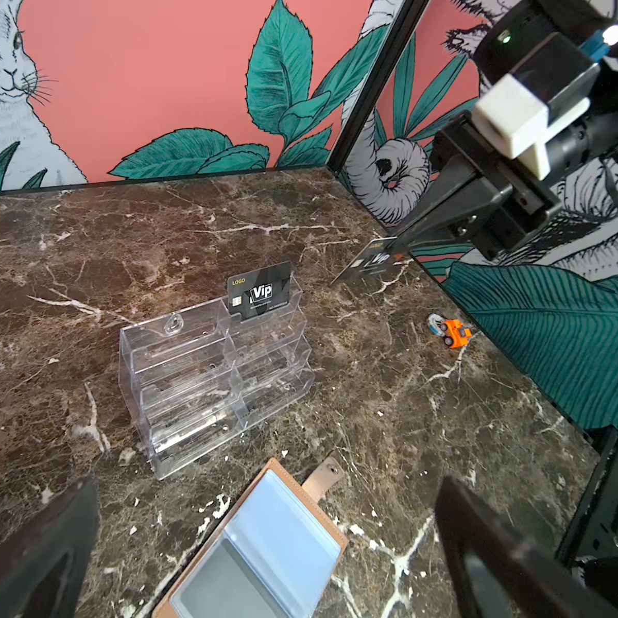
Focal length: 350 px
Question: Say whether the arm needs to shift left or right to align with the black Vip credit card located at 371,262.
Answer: From what I can see, right.

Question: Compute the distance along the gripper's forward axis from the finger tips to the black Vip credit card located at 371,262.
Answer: Around 21.6cm to go.

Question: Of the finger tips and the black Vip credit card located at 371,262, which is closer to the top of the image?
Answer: The black Vip credit card located at 371,262 is closer to the top edge than the finger tips.

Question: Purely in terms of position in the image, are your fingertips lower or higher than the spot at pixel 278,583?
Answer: In the image, the fingertips appear higher than the spot at pixel 278,583.

